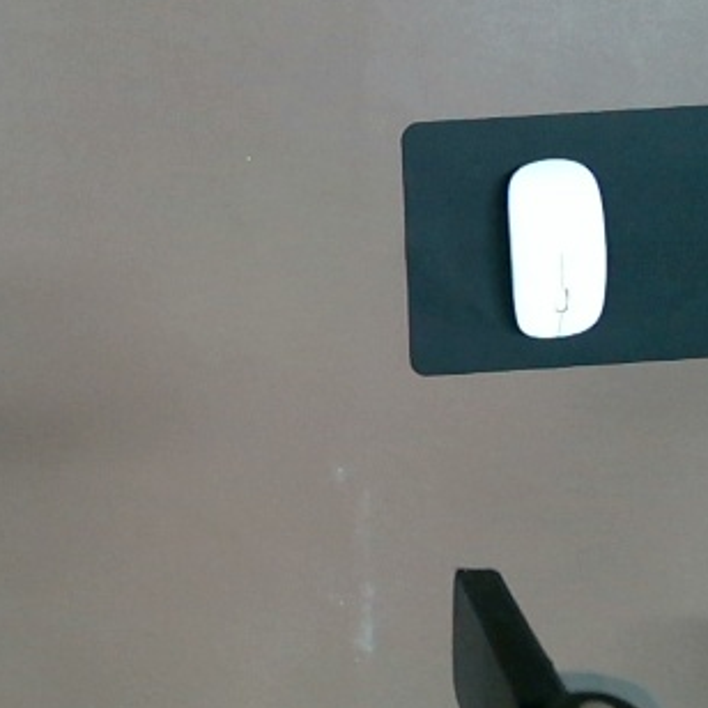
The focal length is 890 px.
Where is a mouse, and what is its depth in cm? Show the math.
Pixel: (557, 219)
Edge pixels: (553, 159), (562, 335)
Span in the image = sqrt((562 - 553)^2 + (335 - 159)^2) = 176 px
True span: about 11.1 cm
Distance from the camera = focal length * true span / span in the image = 890 * 11.1 / 176 = 56.1 cm
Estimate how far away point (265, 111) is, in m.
0.547
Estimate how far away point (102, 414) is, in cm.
57.6
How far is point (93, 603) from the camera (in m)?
0.597
